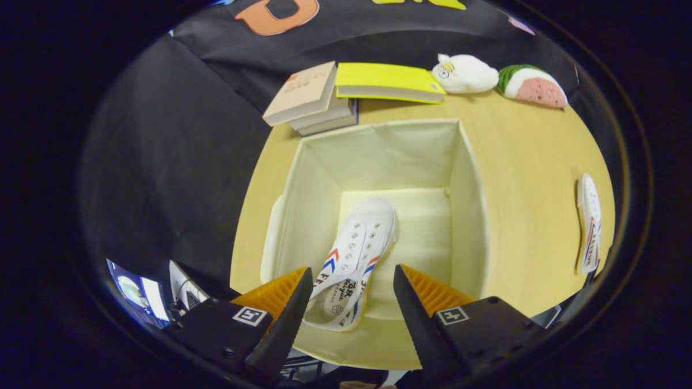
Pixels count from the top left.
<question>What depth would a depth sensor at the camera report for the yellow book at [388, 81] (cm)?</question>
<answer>34.3</answer>
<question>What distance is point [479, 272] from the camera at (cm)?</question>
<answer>11.7</answer>
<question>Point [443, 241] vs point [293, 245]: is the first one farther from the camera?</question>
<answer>Yes.</answer>
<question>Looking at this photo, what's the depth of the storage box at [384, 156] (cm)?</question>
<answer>23.8</answer>
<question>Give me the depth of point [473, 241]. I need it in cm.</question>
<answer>14.9</answer>
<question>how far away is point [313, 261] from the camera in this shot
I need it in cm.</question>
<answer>25.0</answer>
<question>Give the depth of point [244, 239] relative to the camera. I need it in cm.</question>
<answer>40.8</answer>
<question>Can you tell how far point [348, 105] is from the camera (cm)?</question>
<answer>36.1</answer>
